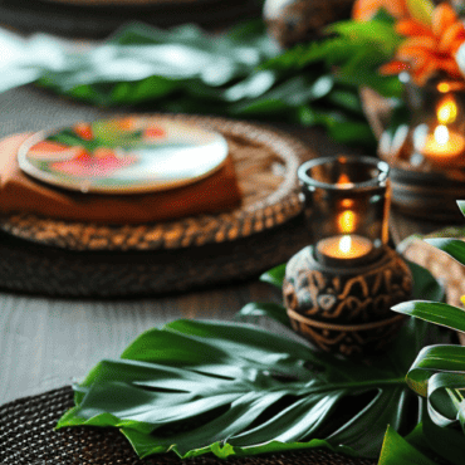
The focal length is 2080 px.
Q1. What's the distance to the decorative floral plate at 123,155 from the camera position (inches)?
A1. about 78.9in

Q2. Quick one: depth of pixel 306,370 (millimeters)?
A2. about 1665mm

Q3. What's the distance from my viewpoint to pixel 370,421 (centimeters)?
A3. about 159.5cm

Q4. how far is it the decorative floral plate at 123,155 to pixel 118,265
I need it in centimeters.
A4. about 17.4cm

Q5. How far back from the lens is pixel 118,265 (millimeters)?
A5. about 1867mm

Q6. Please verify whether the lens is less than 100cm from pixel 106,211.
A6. no

